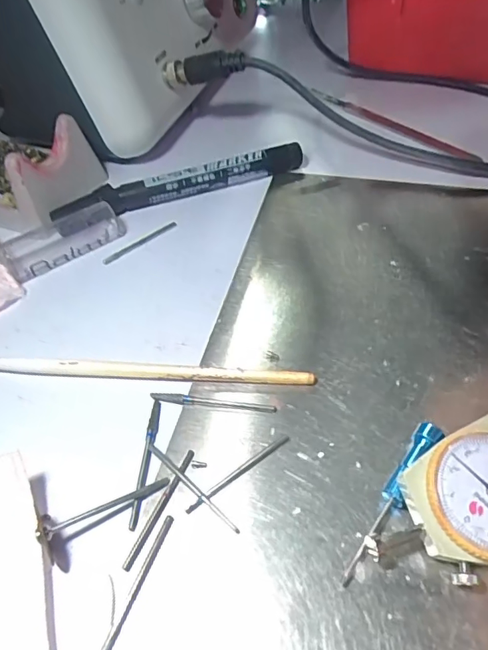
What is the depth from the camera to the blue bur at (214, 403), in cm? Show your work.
Edges: (150, 396), (277, 410)
Physical size across the view ~ 4.9 cm
Size in the image = sqrt((277 - 150)**2 + (410 - 396)**2) = 128 px
Focal length ~ 500 px
Distance from the camera = focal length * physical size / size in the image = 500 * 4.9 / 128 = 19.1 cm
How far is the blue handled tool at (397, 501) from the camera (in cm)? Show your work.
Edges: (433, 423), (347, 586)
Physical size across the view ~ 6.0 cm
Size in the image = sqrt((433 - 347)**2 + (586 - 423)**2) = 184 px
Distance from the camera = focal length * physical size / size in the image = 500 * 6.0 / 184 = 16.3 cm
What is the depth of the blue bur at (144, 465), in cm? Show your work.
Edges: (158, 400), (129, 530)
Physical size across the view ~ 4.8 cm
Size in the image = sqrt((158 - 129)**2 + (530 - 400)**2) = 133 px
Distance from the camera = focal length * physical size / size in the image = 500 * 4.8 / 133 = 18.0 cm
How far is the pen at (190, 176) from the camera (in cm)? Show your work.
Edges: (50, 213), (302, 157)
Physical size across the view ~ 14.6 cm
Size in the image = sqrt((302 - 50)**2 + (213 - 157)**2) = 258 px
Distance from the camera = focal length * physical size / size in the image = 500 * 14.6 / 258 = 28.3 cm
